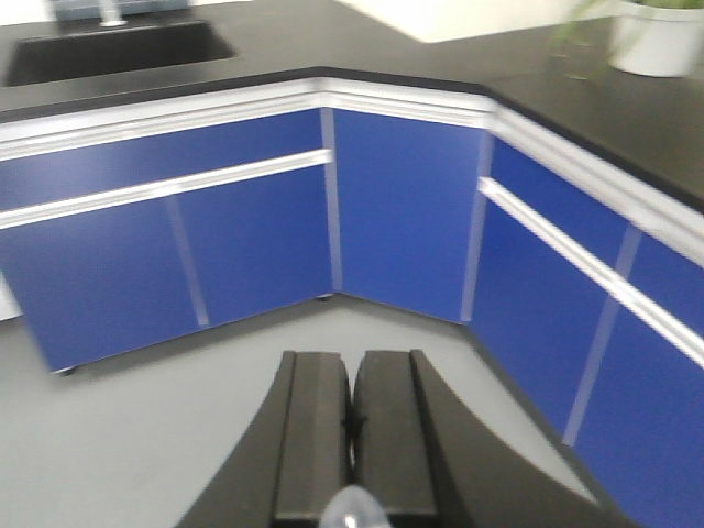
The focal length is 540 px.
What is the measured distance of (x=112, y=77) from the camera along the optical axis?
1.08 m

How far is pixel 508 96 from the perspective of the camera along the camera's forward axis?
102.1 centimetres

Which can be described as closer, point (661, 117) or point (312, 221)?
point (661, 117)

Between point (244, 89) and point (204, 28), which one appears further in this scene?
point (204, 28)

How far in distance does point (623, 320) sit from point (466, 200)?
43.5 cm

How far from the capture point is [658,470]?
3.160 feet

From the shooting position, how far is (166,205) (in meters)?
1.18

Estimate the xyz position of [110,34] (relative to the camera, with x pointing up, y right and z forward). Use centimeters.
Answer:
(50.3, -56.9, 129.7)

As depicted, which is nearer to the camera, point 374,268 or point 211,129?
point 211,129

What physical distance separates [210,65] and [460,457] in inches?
46.65

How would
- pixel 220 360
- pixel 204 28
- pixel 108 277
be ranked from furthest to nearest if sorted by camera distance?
pixel 220 360 > pixel 204 28 > pixel 108 277

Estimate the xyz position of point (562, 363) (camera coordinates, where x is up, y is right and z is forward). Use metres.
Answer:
(-0.244, 0.440, 1.139)

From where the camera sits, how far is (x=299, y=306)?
1.66m

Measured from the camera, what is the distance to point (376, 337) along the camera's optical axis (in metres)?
1.54

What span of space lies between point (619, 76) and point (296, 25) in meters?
0.79

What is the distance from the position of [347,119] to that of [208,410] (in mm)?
783

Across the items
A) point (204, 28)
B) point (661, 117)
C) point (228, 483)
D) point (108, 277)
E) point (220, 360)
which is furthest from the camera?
point (220, 360)

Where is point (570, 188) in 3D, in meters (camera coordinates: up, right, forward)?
(0.102, 0.385, 0.959)

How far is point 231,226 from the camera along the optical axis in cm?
127.3

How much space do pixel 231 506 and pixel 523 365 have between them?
1.31 metres

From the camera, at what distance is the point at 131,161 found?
1.09 meters

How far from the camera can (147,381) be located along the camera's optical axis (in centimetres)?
143.5

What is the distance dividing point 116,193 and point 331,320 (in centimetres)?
72.4
